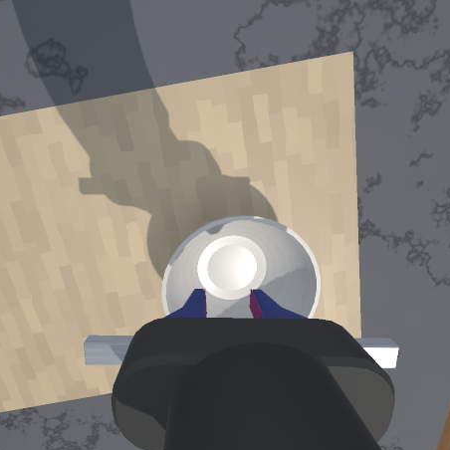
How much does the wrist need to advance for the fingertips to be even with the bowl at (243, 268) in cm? 6.6cm
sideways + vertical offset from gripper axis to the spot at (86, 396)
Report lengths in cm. 13.4cm left, 15.0cm down
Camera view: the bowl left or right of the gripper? Right
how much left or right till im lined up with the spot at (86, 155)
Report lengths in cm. 10.9cm left
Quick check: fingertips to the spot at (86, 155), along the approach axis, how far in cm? 6.1cm
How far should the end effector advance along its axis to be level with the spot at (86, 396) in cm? 7.1cm
